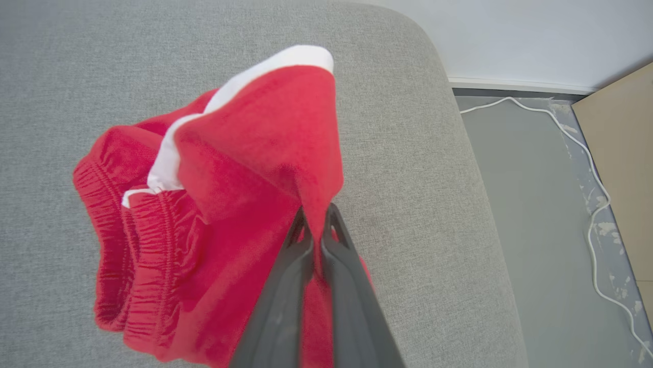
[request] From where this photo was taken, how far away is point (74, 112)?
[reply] 18.4 cm, roughly.
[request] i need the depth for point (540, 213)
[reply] I'd say 61.3 cm.
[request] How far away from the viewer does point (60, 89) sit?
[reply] Estimated at 18.9 cm.
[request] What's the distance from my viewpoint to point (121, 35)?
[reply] Somewhere near 21.9 cm.
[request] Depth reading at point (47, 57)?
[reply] The depth is 19.8 cm.
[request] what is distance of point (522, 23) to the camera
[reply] The camera is 46.5 cm from point (522, 23).
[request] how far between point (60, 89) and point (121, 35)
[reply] About 7.1 cm, straight-line.
